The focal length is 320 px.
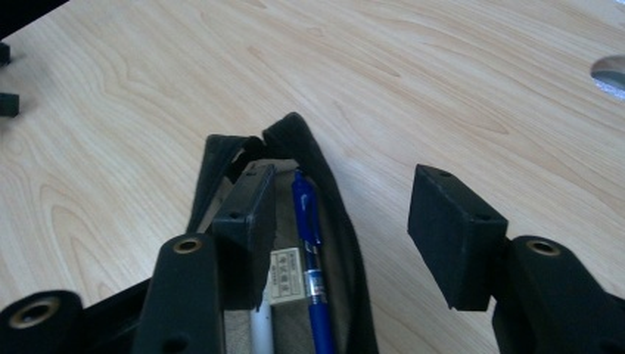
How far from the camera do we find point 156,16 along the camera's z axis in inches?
14.64

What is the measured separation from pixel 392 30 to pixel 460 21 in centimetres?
6.4

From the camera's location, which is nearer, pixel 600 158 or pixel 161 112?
pixel 600 158

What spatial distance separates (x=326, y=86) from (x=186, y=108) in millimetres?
130

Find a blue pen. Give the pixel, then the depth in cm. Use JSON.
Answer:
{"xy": [310, 250], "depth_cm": 21.1}

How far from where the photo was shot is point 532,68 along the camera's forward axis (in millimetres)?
267

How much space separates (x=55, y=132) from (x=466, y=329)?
14.91 inches

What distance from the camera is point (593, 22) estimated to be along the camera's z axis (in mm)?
282

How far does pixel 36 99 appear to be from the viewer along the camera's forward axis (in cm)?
33.0

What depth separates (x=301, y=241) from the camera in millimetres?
216

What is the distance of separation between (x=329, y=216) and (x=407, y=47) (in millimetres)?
180

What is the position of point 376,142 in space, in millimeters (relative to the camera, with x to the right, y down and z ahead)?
(51, -27, 252)

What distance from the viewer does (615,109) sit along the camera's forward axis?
9.41 inches

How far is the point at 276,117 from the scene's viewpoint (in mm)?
276

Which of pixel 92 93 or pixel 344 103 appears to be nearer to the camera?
pixel 344 103

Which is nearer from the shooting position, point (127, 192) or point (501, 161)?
point (501, 161)

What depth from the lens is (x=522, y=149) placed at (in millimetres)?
233

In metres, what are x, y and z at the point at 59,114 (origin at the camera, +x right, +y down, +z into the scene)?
(-0.249, -0.061, 0.314)

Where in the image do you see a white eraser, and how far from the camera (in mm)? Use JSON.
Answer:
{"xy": [286, 278], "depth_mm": 210}
